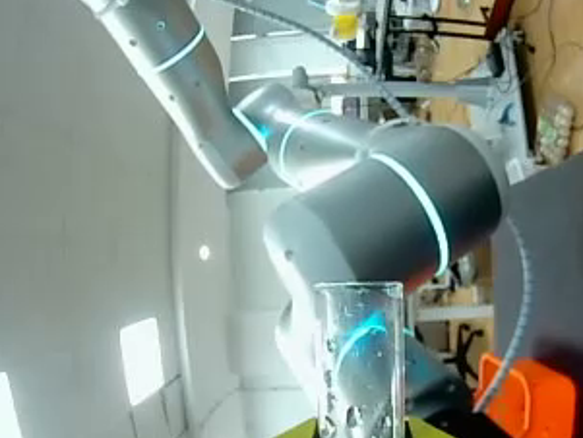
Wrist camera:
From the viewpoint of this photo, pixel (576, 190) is 1.1 feet away.
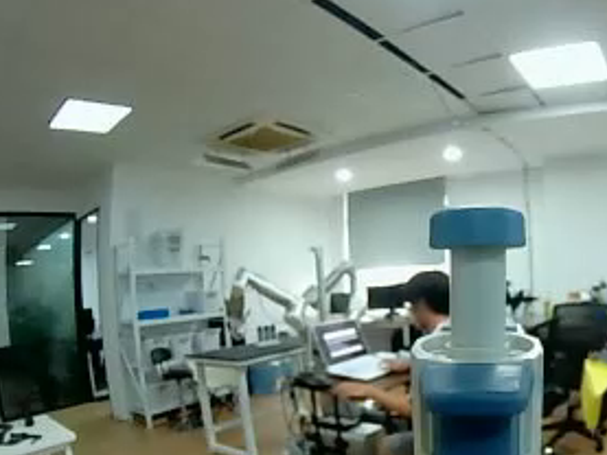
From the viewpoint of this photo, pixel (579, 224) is 14.7 feet away.
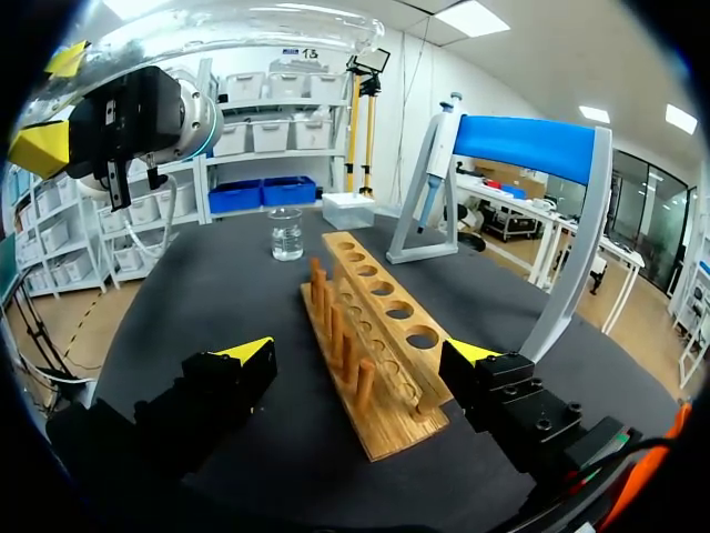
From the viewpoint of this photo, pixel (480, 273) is 1.3 feet away.
